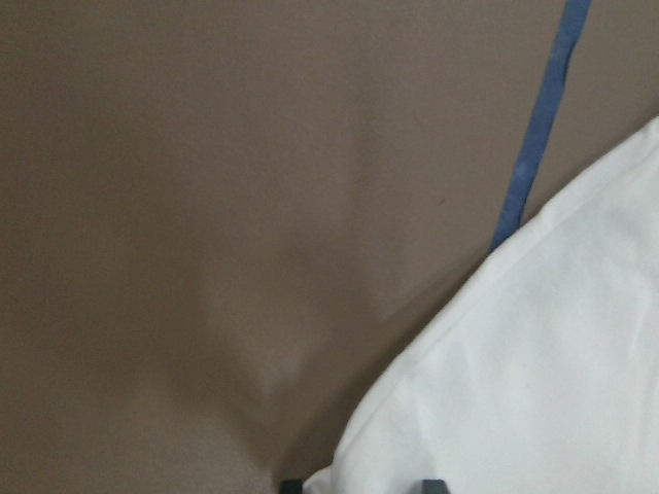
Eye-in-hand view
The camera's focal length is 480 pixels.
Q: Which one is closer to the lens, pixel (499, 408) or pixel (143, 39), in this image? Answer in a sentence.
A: Pixel (143, 39) is closer to the camera.
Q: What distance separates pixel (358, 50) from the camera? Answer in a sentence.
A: I'd estimate 15.0 centimetres.
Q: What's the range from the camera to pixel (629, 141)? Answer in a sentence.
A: It's 17.9 centimetres away.
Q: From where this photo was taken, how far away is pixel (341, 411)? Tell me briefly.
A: Looks like 16.6 centimetres.
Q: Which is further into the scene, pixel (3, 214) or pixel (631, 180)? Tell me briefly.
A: Probably pixel (631, 180).
